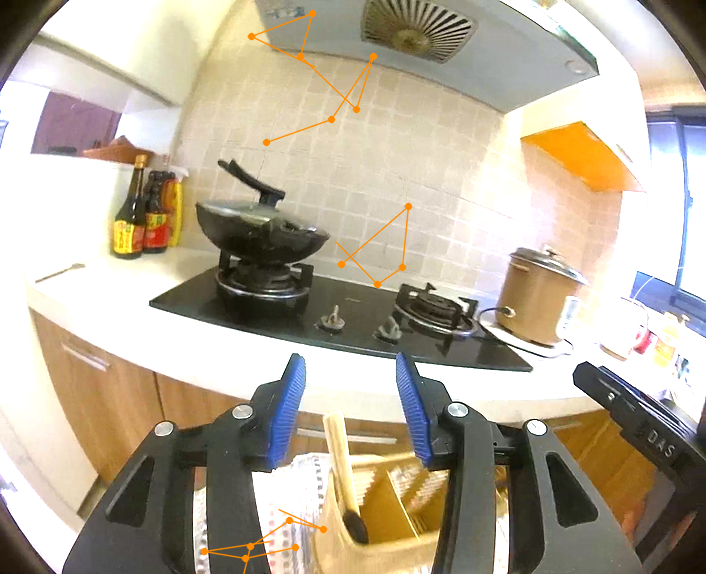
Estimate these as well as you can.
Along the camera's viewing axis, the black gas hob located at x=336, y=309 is 450 millimeters out.
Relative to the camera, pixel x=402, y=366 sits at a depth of 109 millimeters.
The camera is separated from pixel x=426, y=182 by 827 millimeters.
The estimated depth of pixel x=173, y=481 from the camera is 45 millimeters.
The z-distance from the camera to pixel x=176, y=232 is 762 millimeters.
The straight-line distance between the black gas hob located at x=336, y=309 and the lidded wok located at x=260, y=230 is 183 millimeters.
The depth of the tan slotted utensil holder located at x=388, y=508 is 165 millimeters.
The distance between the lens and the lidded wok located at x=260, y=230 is 426 millimeters.
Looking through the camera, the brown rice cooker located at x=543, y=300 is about 613 millimeters away.
